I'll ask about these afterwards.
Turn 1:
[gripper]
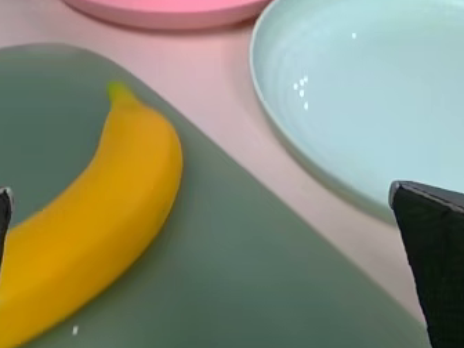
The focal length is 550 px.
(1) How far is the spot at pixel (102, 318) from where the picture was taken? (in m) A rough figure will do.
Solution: I'd estimate 0.19 m.
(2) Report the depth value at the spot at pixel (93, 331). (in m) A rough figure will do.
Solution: 0.18 m, roughly.
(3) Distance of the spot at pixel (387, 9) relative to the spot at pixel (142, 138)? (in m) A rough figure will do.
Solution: It's about 0.19 m.
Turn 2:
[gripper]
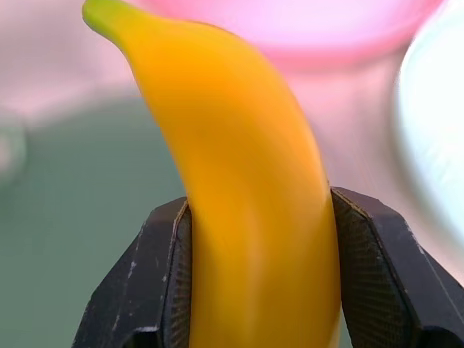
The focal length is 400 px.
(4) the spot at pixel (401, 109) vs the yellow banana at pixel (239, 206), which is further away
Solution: Looks like the spot at pixel (401, 109).
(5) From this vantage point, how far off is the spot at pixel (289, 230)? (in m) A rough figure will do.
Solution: Its depth is about 0.08 m.
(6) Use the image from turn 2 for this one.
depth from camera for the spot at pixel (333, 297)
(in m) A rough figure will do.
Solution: Roughly 0.08 m.
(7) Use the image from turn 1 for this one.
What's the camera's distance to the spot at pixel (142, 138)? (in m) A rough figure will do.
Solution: About 0.21 m from the camera.
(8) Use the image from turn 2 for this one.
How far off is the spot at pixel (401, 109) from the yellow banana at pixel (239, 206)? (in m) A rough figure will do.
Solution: The distance is about 0.15 m.
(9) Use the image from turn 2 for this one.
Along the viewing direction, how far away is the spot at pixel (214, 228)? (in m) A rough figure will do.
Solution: 0.08 m.
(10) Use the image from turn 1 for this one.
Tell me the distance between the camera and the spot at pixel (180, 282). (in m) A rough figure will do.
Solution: That's 0.20 m.
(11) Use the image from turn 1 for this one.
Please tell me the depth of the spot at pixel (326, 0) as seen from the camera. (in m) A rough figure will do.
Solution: 0.32 m from the camera.
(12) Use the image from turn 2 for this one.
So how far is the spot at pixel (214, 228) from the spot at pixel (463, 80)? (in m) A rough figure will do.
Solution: ~0.18 m
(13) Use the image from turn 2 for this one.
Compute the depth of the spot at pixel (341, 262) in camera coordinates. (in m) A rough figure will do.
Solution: I'd say 0.08 m.
